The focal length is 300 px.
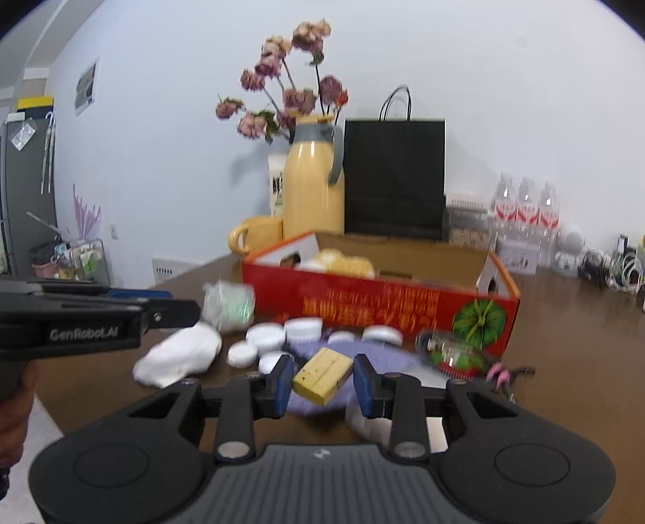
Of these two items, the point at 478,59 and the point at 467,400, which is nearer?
the point at 467,400

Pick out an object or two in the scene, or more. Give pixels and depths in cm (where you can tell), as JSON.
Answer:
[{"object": "brown table", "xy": [572, 363], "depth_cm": 25.4}, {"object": "yellow mug", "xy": [254, 233], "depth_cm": 64.4}, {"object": "red box", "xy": [382, 306], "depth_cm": 31.4}, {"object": "yellow jug", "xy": [313, 181], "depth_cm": 58.8}, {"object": "purple cloth", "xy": [386, 359]}, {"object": "white rag", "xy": [176, 357], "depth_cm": 26.9}]

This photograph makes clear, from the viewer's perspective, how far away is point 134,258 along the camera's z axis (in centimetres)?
135.5

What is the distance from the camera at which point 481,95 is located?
0.57 m

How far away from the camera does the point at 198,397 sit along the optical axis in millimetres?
82

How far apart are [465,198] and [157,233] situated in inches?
49.13

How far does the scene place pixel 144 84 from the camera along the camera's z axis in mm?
975

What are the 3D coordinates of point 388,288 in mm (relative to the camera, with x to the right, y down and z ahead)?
(68, -2, 303)

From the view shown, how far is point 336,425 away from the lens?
211mm

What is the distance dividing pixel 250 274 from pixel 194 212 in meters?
0.87

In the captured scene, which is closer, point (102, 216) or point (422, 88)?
point (422, 88)

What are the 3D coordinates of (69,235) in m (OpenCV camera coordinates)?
(-1.927, -0.424, 1.655)

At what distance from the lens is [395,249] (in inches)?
20.16

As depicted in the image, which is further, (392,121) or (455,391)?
(392,121)

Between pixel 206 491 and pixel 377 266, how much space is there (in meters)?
0.52

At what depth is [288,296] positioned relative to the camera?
35.5 cm

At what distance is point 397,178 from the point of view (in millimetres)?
656

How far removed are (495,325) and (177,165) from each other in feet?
3.98
